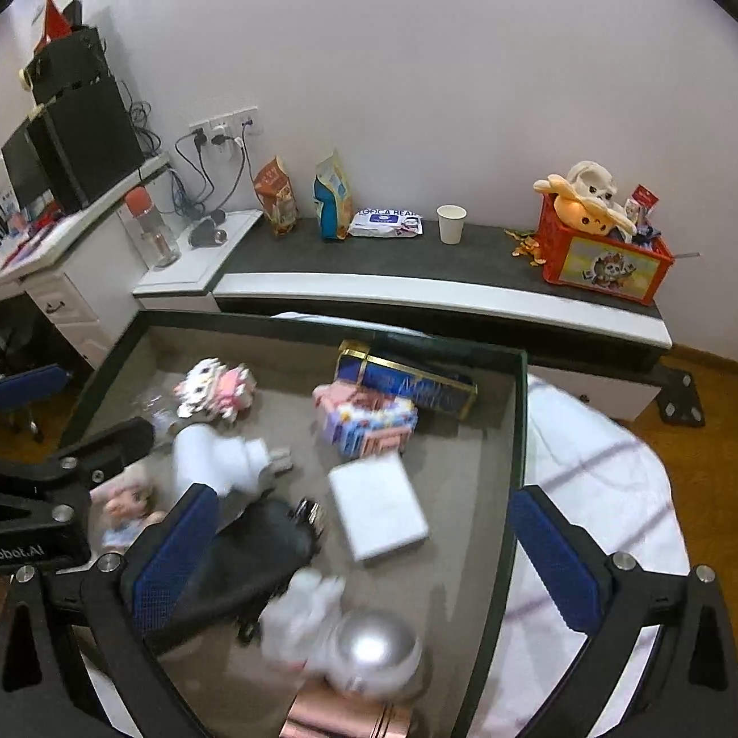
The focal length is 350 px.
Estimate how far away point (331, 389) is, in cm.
20.0
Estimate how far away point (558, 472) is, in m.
0.189
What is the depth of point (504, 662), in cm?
13.3
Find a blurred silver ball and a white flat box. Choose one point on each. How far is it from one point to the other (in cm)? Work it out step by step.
Blurred silver ball: pixel (376, 648), depth ≈ 11.2 cm
White flat box: pixel (378, 506), depth ≈ 16.9 cm
Offset across the image ≈ 4.5 cm
Depth offset = 16.9 - 11.2 = 5.7 cm
Straight-line distance = √(offset across the image² + depth offset²) = √(4.5² + 5.7²) = 7.3 cm
